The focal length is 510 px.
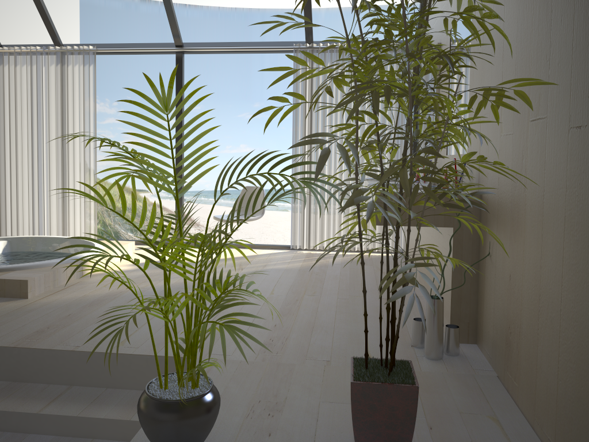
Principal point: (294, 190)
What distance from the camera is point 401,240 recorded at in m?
5.13

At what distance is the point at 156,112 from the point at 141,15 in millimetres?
14703

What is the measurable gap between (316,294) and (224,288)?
7.02 ft

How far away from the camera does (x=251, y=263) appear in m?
4.61

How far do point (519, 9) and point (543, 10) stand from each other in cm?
28

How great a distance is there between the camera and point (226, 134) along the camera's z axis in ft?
51.0

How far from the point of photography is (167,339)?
159cm

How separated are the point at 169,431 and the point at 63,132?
4656mm

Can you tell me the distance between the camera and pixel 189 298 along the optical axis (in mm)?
1472

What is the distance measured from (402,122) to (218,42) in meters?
2.08

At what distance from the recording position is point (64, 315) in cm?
299

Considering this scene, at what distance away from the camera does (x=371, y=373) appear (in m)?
1.58

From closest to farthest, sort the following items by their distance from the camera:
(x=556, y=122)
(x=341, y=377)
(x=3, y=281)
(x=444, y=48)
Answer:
(x=556, y=122), (x=341, y=377), (x=3, y=281), (x=444, y=48)

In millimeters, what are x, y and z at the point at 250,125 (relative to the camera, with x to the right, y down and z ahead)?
(-1347, -1978, 15583)

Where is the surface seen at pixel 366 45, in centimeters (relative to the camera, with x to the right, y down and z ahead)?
(19, -39, 136)

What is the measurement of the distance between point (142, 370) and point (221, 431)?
0.81 metres

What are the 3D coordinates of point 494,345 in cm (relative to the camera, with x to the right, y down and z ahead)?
(90, 70, 229)

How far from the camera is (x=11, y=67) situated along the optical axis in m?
5.46

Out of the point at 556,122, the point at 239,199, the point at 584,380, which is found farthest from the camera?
the point at 239,199

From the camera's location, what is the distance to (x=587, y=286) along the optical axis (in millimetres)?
1406

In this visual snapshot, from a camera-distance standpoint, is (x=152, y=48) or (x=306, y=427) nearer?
(x=306, y=427)

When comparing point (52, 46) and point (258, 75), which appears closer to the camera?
point (52, 46)

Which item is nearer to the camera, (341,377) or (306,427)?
(306,427)
